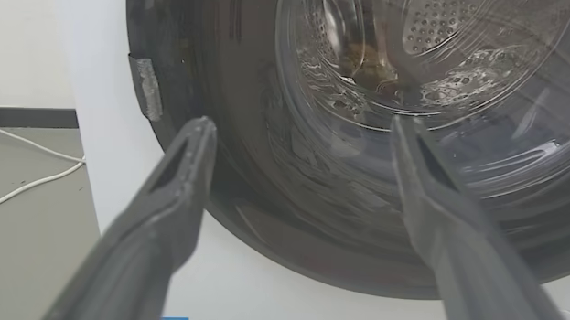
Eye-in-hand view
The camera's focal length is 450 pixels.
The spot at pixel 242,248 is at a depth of 459 millimeters.
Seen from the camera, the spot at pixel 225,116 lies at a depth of 343 millimeters.
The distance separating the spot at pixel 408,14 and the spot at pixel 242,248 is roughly 272 millimeters.
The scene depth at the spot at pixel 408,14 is 374 millimeters.
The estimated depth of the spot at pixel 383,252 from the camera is 419 millimeters.
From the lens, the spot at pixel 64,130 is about 1103 millimeters away.
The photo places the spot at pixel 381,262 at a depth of 425 millimeters.
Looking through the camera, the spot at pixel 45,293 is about 715 millimeters away.
